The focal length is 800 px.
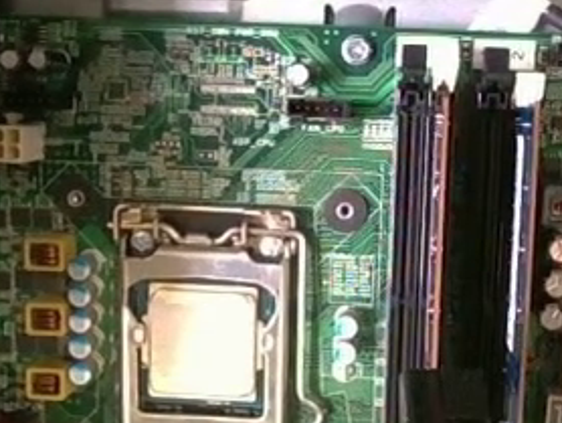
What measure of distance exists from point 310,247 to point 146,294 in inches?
1.84

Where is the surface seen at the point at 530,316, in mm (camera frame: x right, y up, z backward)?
(66, -28, -207)

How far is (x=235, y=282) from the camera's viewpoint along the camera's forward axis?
0.727 ft

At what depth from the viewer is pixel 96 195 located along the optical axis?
22.8cm

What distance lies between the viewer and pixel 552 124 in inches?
8.14

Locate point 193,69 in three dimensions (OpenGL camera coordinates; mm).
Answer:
(-23, 38, -220)

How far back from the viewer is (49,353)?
23.7 cm

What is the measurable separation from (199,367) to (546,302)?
96mm

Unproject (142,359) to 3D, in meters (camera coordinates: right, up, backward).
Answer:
(-0.038, -0.041, -0.228)

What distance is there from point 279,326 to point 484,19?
100mm

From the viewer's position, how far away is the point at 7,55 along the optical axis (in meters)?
0.216

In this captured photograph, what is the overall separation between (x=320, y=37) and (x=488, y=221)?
6.6cm

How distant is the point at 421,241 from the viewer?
0.689 ft

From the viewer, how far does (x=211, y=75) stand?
0.219m

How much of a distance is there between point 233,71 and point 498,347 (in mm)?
102

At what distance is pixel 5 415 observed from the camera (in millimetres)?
238

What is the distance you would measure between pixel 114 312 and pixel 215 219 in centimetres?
3.9

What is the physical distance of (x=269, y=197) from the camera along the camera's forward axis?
22.1 centimetres

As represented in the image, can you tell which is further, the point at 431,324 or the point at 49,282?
the point at 49,282
